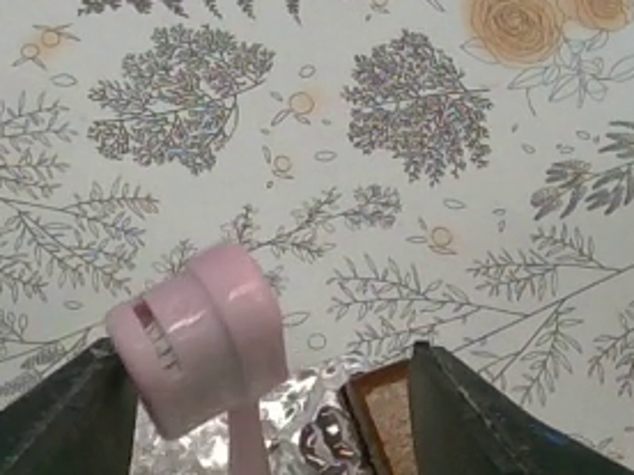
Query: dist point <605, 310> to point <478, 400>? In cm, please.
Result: The 3D distance between point <605, 310> and point <478, 400> comes to 23.9 cm.
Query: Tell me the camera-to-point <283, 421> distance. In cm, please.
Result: Point <283, 421> sits 30.3 cm from the camera.
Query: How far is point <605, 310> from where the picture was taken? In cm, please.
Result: The distance between the lens and point <605, 310> is 33.9 cm.
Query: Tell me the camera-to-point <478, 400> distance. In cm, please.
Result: The range from the camera to point <478, 400> is 11.6 cm.
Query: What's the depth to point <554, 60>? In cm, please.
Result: The camera sees point <554, 60> at a depth of 36.8 cm.
